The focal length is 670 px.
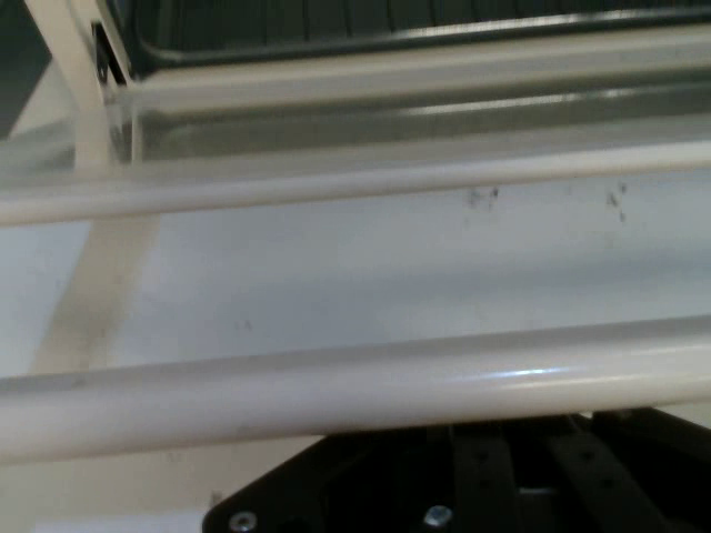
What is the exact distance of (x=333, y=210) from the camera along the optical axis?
375 millimetres

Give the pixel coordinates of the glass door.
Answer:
[367, 267]

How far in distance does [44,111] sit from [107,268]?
0.141 m

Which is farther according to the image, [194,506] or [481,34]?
[481,34]

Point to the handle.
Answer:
(356, 383)

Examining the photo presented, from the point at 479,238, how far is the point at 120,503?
0.215m

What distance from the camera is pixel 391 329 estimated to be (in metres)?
0.327

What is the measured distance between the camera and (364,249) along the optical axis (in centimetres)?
35.7

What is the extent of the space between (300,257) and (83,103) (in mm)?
143

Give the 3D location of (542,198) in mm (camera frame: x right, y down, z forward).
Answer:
(104, -38, 375)

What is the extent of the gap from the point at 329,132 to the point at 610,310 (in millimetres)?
190

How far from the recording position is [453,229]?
364 millimetres

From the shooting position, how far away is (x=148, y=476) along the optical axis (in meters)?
0.300

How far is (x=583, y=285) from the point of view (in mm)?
338

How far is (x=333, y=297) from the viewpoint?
0.339 metres

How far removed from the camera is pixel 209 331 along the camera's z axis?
33.0 cm

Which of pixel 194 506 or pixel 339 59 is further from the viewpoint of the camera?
pixel 339 59

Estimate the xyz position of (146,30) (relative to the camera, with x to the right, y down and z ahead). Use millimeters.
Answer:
(-127, -143, 411)
